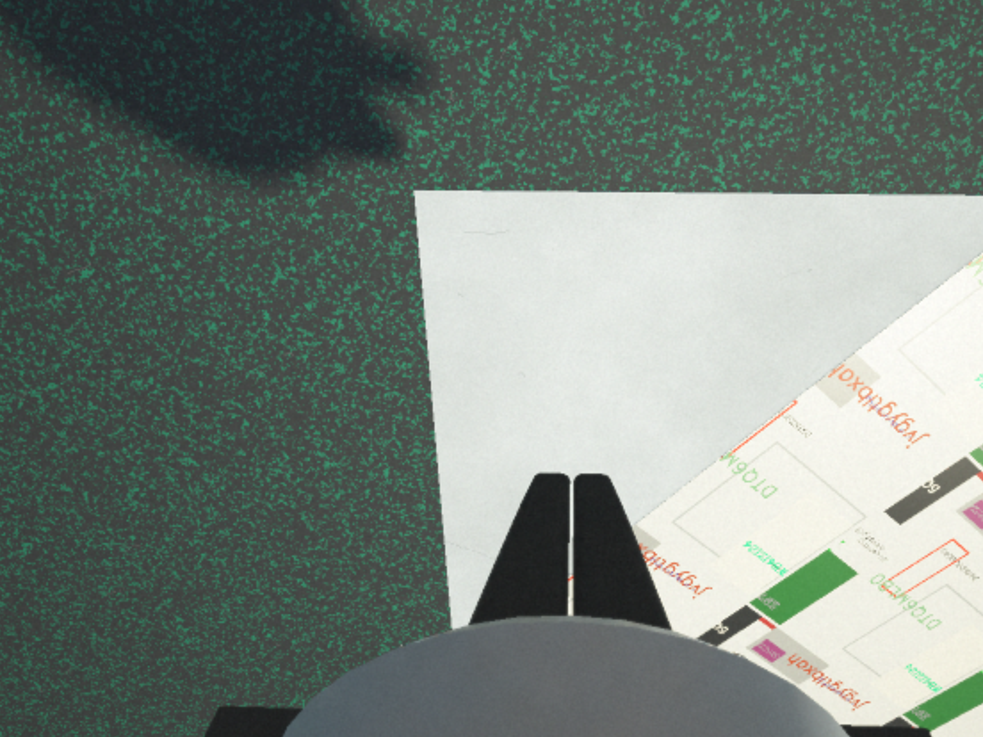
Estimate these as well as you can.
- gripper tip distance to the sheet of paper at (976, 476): 20 cm
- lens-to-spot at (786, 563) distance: 27 cm
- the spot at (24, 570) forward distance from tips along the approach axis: 10 cm
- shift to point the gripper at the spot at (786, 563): right: 9 cm / down: 12 cm
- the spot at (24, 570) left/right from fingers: left: 22 cm
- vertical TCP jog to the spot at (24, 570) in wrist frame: down: 13 cm
